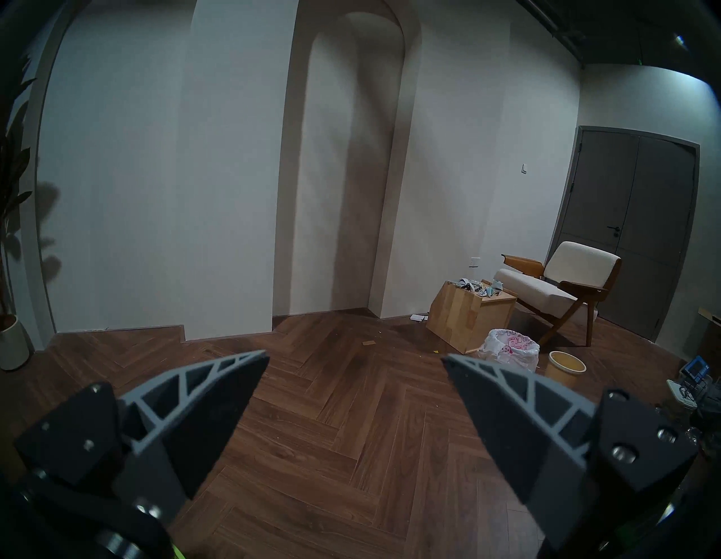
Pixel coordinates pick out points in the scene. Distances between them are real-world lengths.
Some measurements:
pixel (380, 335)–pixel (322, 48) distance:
1.79 m
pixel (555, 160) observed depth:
2.93 m
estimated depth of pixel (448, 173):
1.93 m
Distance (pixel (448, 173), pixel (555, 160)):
2.09 m
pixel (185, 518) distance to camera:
0.61 m
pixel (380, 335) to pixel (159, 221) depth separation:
0.43 m
